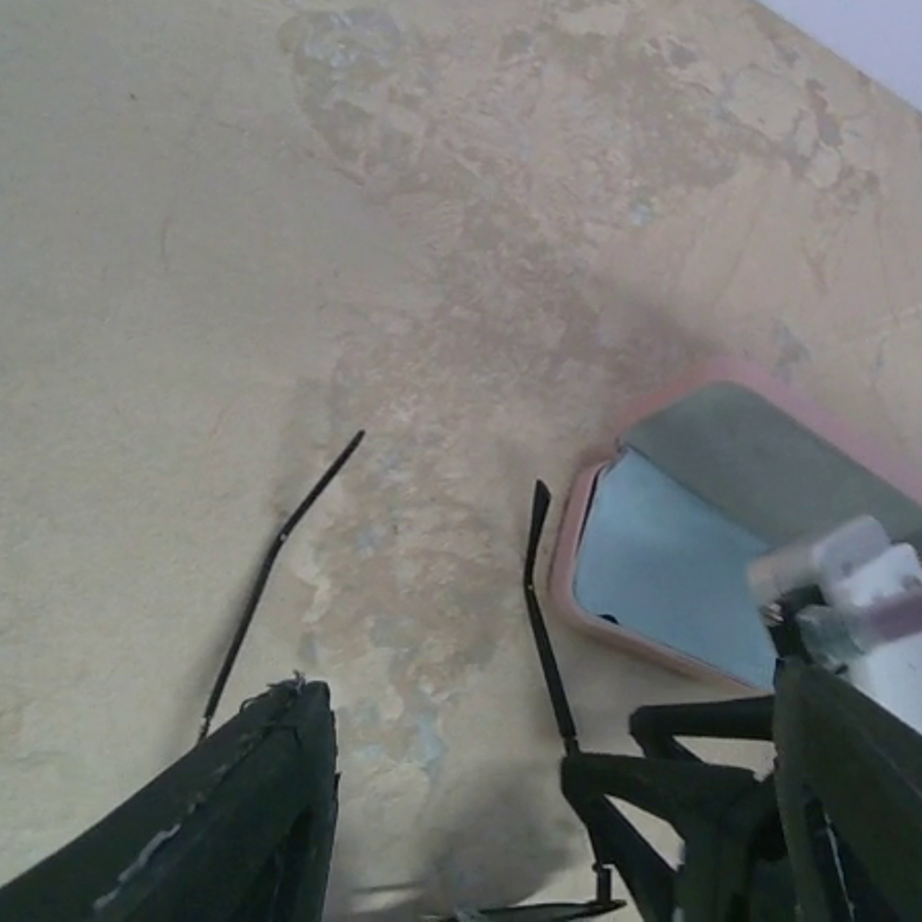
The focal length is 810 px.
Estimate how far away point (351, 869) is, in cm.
25.2
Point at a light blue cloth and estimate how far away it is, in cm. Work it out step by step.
Position in the image: (663, 560)
Edge pixels: (658, 643), (718, 511)
Size in the image = √((718 - 658)² + (643 - 511)²) = 145 px
Actual size ≈ 6.5 cm
Depth = focal length · actual size / size in the image = 810 · 6.5 / 145 = 36.3 cm
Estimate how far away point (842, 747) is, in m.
0.07
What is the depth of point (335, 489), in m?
0.28
